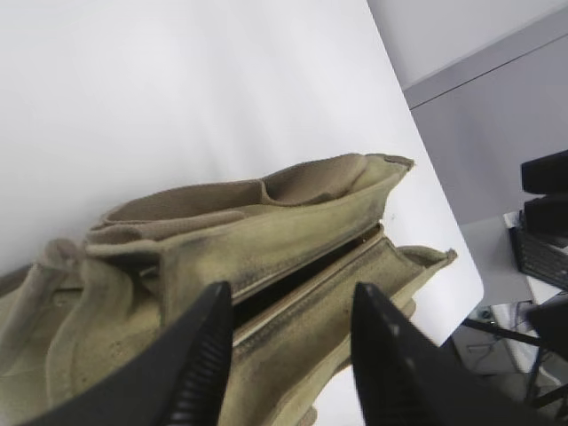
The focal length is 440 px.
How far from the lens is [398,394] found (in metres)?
0.080

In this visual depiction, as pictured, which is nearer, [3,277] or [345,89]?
[3,277]

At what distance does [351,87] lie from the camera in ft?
2.194

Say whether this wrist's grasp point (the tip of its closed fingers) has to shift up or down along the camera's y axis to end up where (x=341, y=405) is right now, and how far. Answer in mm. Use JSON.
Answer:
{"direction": "down", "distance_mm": 182}

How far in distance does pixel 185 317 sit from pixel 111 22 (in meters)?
0.394

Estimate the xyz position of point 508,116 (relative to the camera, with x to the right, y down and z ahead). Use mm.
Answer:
(475, -173, 930)

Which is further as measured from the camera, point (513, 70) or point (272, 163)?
point (513, 70)

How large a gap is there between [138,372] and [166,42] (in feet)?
1.408

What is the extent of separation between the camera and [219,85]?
482 mm

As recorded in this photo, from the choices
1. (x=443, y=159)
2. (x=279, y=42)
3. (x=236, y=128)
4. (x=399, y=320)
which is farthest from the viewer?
(x=443, y=159)

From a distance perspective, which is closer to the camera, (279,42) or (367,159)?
(367,159)

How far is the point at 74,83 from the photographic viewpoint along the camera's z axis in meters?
0.369

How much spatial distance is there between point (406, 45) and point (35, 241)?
0.697 metres

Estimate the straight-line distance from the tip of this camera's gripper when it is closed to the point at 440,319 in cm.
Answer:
58.4

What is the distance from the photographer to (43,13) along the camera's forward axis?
0.368 metres

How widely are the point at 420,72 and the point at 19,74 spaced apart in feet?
2.157

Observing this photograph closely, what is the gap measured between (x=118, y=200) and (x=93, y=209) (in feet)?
0.072

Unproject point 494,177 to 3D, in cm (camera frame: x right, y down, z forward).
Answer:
(48.8, -4.8, 101.9)

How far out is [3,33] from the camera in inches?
13.32

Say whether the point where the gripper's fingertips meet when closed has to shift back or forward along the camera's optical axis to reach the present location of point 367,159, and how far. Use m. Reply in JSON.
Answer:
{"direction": "forward", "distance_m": 0.152}

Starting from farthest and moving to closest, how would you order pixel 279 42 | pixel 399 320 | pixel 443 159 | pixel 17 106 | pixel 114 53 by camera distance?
pixel 443 159 > pixel 279 42 > pixel 114 53 > pixel 17 106 > pixel 399 320

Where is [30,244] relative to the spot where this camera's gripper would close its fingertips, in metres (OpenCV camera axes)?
(-0.183, -0.003, 0.195)

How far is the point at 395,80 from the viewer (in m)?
0.776

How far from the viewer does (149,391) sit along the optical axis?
6.9 cm

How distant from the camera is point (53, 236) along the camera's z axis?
326mm

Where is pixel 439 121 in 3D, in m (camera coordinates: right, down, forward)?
(0.356, -0.177, 1.002)

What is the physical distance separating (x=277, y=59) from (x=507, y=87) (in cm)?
57.4
